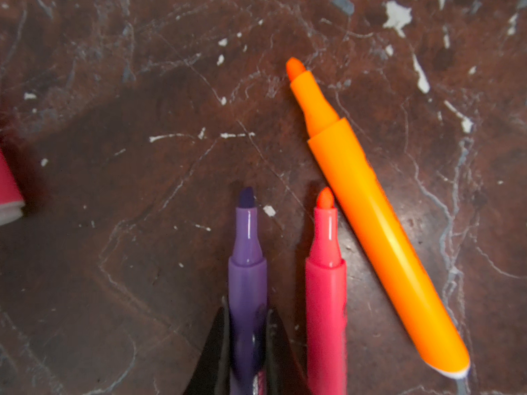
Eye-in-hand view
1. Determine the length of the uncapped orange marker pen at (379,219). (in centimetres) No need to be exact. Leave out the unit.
12
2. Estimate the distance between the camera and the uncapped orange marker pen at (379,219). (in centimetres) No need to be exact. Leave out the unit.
8
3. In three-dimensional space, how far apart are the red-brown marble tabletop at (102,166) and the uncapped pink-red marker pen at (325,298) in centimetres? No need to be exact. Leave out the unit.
10
